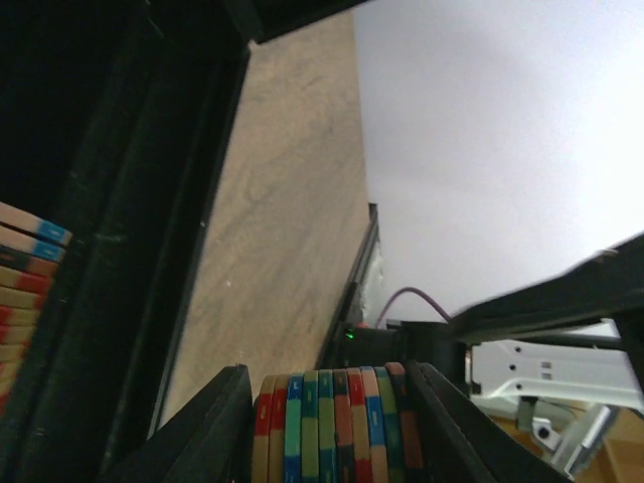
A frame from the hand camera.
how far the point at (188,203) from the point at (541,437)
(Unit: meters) The 3D distance between the point at (188,203) and the point at (541,437) comes to 0.425 metres.
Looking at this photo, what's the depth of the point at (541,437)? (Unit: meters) Relative to the camera, the point at (541,437) sits at a depth of 0.399 metres.
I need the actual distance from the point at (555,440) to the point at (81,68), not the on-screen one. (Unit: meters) The actual distance between the point at (555,440) and the point at (81,68) is close to 0.485 metres.
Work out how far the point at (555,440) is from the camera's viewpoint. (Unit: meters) The range from the camera to the point at (555,440) is 0.395 metres.
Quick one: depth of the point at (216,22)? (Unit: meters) The depth of the point at (216,22) is 0.159 metres.
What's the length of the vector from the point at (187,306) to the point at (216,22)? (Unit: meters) As the crow flies, the point at (187,306) to the point at (216,22) is 0.114 metres.
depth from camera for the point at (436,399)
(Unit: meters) In camera coordinates, the point at (436,399) has a depth of 0.074 metres.
